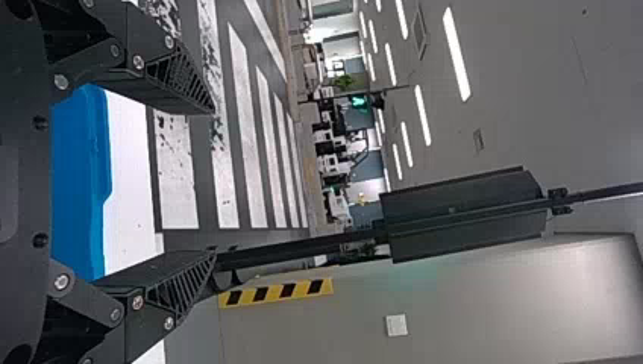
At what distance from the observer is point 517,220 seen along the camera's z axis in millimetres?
1456

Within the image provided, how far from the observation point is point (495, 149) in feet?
12.235

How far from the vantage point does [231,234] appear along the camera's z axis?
2.657 m

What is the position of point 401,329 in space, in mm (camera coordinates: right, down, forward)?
(467, 938, 2056)

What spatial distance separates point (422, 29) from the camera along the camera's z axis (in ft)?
18.410

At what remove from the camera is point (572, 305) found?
1.973m

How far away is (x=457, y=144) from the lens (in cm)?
497.8

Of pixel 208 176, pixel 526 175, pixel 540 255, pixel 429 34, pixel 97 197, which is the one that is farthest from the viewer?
pixel 429 34

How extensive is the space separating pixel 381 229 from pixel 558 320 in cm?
142.3

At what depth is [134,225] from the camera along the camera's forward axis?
451mm

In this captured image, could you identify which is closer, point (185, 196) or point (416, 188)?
point (416, 188)

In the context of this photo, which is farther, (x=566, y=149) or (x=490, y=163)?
(x=490, y=163)

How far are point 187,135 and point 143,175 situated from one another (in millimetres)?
1849

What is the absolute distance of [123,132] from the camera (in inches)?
18.32

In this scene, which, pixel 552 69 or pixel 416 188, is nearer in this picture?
pixel 416 188

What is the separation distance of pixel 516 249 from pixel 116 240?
2.398m

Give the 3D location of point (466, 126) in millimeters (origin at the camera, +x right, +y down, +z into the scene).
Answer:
(1909, -738, 4489)

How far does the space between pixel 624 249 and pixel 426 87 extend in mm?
4634

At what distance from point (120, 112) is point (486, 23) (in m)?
3.892

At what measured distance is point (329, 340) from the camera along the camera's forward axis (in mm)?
2091

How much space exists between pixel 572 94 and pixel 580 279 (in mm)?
1282

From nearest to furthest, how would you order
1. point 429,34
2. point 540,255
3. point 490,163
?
point 540,255
point 490,163
point 429,34

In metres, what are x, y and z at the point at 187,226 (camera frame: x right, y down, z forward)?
(-0.851, 0.283, 2.006)
